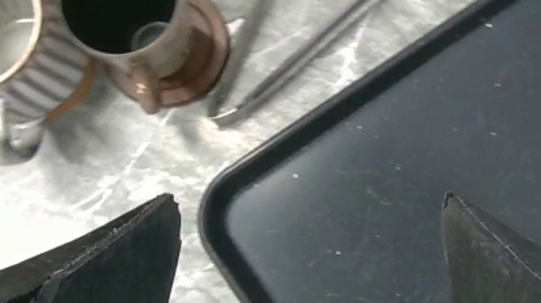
Suppose a toy car drives from the brown saucer located at x=188, y=85 straight to the photo's right side. Does it have to cross the middle of the photo? -> Yes
For someone facing the lens head-on, which arm, left or right, would have to reach across their body to touch the brown saucer located at x=188, y=85? -> Left
